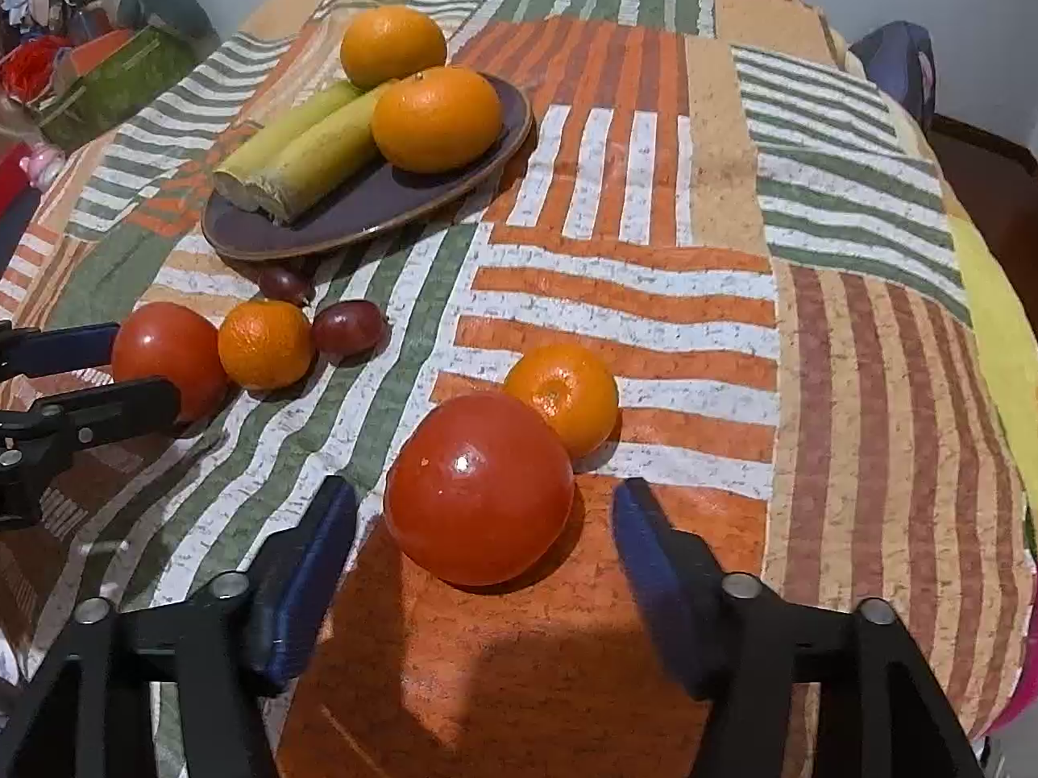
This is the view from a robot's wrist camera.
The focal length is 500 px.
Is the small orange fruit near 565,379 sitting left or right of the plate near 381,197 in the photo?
Right.
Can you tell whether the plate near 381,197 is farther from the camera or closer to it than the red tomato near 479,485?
Farther.
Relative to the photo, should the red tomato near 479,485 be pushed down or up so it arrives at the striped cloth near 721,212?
Up.
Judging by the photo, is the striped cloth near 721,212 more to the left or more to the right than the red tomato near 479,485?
Right.
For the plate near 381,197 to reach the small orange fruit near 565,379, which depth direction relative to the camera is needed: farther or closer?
Closer.
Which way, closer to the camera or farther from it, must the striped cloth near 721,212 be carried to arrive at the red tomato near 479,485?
Closer.
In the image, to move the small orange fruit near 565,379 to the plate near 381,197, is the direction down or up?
Up.
